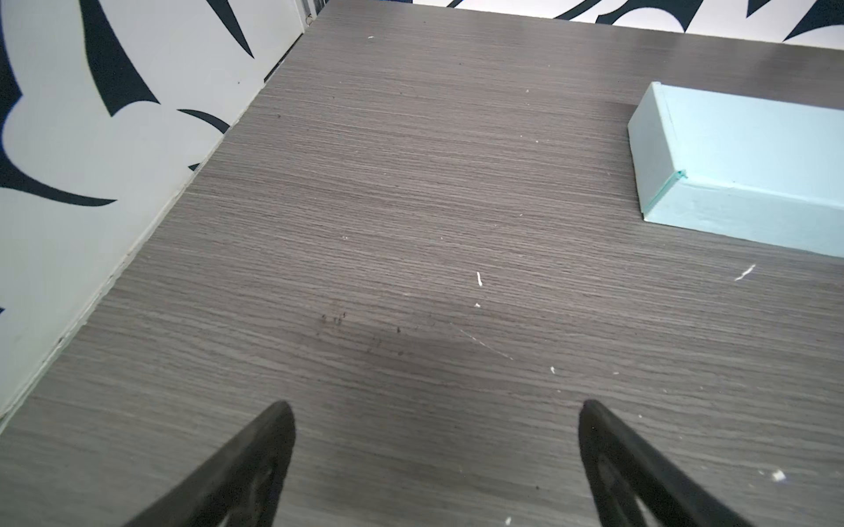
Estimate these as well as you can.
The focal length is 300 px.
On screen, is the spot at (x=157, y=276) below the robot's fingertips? no
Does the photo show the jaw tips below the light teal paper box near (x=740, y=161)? yes
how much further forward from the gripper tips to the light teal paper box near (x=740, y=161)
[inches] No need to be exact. ~6 inches
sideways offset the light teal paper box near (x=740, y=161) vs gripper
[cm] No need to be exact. right: 21 centimeters
